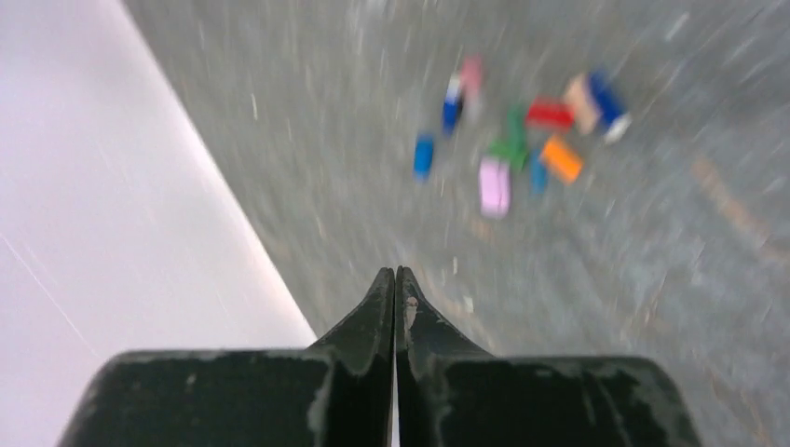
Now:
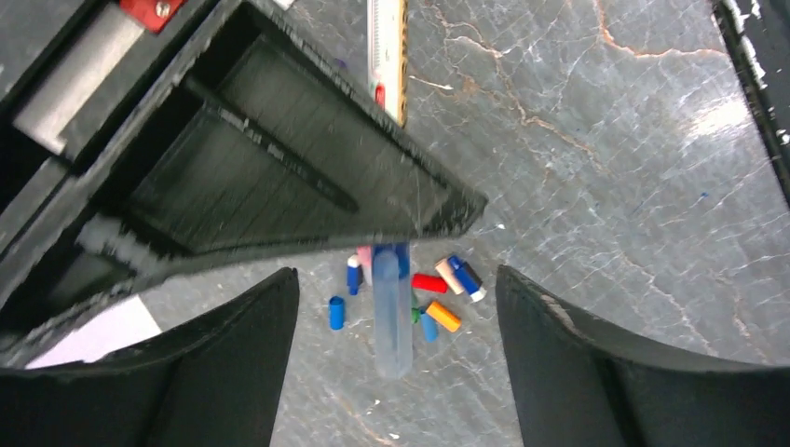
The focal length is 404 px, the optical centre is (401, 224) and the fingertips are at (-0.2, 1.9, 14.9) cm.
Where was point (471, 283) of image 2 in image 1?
[616, 108]
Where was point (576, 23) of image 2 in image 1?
out of view
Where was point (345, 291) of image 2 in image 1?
[436, 127]
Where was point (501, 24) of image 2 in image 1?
out of view
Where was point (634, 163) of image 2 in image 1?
out of view
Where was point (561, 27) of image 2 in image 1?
out of view
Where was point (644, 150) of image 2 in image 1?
out of view
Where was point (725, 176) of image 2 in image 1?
out of view
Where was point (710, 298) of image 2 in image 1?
out of view
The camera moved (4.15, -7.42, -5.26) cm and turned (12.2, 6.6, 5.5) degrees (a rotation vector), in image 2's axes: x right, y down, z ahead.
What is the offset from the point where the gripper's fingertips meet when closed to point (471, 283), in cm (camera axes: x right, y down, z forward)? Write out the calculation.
Match in image 1: (616, 108)
Lens distortion: small
Corrected for the turn = (616, 108) rotated by (-12.2, -6.6, -5.5) degrees = (545, 184)
Parallax in y = 184 - 283 = -99 px
Pixels from centre = 184 - 224 = -40 px
Depth = (focal length × move down - pixels from centre × move ahead) / parallax = (404 × (-7.42) - (-40) × (-5.26)) / (-99) = (-2997.68 - 210.4) / (-99) = -3208.08 / (-99) = 32.4 cm
Right of the camera = (x - centre x) × depth / focal length = (471 - 401) × 32.4 / 404 = 5.6 cm
Down from the camera = (y - centre y) × depth / focal length = (283 - 224) × 32.4 / 404 = 4.7 cm
Offset = (right, down, depth) - fingertips = (5.6, 4.7, 32.4) - (-0.2, 1.9, 14.9) = (5.8, 2.8, 17.5) cm
Between the fingers? no
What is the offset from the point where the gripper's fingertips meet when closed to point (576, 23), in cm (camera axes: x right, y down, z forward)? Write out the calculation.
Match in image 1: out of view, so can't triangulate
Depth ≈ 24.2 cm
Right of the camera ≈ 10.6 cm
Down from the camera ≈ -12.2 cm
Offset = (right, down, depth) - fingertips = (10.6, -12.2, 24.2) - (-0.2, 1.9, 14.9) = (10.8, -14.1, 9.3) cm
Between the fingers? no
